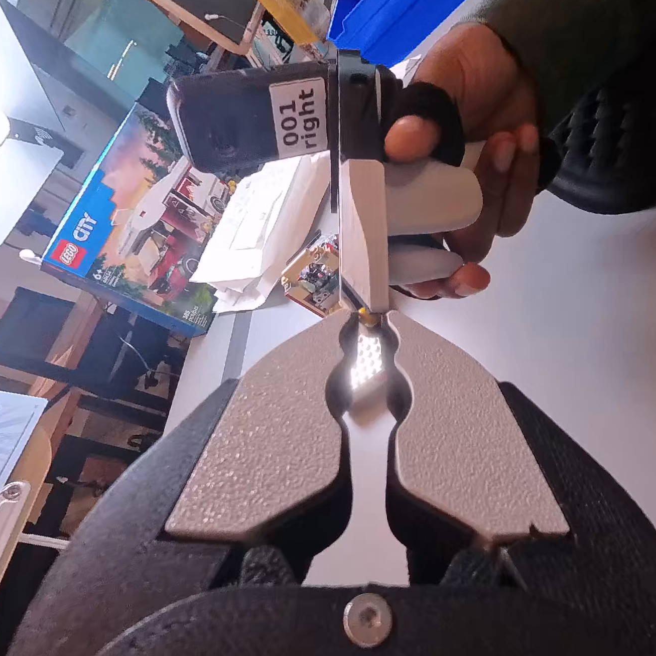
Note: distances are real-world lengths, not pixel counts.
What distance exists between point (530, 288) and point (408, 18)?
1.737 ft

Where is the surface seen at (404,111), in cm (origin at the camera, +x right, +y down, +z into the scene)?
(3.1, -8.2, 15.5)

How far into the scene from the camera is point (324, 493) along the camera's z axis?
0.069m

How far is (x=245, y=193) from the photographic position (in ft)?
2.132

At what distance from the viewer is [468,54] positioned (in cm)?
18.8

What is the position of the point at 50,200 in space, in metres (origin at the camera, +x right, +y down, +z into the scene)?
(-0.385, -0.179, 0.630)

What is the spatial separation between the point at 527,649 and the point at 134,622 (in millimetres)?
49

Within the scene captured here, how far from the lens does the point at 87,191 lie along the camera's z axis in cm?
58.5

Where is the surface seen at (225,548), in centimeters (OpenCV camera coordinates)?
(-1.5, 3.4, 6.3)

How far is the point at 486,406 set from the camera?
0.084 m

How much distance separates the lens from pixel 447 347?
0.343 feet

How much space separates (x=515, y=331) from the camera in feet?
0.802

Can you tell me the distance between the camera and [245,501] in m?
0.069

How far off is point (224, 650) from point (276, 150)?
237mm

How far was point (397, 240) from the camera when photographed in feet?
0.587

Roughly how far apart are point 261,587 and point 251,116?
0.225 meters
